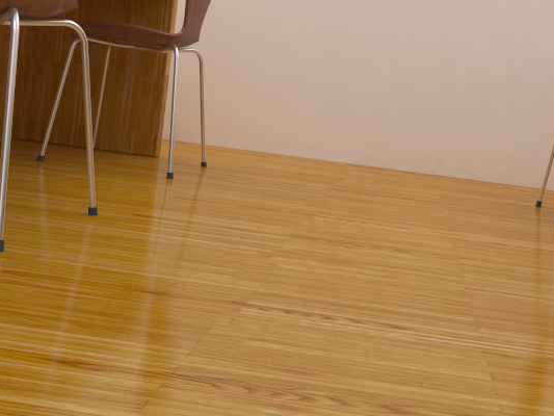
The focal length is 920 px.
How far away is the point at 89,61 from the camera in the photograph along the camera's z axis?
2998 millimetres

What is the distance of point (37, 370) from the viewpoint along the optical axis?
0.91m

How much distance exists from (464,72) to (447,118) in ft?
0.63

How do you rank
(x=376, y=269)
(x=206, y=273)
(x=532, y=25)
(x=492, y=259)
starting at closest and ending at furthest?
(x=206, y=273)
(x=376, y=269)
(x=492, y=259)
(x=532, y=25)

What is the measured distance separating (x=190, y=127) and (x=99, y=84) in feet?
2.60

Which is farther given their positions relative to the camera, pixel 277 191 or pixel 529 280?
pixel 277 191

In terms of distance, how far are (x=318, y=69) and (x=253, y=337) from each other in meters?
2.66

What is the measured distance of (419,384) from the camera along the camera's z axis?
3.24 feet

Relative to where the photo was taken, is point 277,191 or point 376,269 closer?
point 376,269

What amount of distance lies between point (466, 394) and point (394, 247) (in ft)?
2.85

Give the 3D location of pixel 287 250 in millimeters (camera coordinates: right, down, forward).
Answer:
(19, 75, 1665)

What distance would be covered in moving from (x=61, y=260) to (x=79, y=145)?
171cm

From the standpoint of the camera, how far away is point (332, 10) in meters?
3.62

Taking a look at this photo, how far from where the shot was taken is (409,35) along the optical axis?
11.8 feet

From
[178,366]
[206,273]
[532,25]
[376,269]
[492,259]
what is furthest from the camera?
[532,25]

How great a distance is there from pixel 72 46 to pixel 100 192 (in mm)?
633

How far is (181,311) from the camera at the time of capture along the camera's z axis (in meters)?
1.17

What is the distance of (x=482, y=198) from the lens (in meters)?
2.96

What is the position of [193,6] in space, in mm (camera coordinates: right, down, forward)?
(-233, -564, 2575)

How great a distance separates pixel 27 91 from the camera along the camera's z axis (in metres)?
3.04

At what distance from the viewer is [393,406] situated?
0.91 m

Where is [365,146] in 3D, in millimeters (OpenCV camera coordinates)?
(353, -247, 3666)

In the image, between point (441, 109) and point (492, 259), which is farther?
point (441, 109)
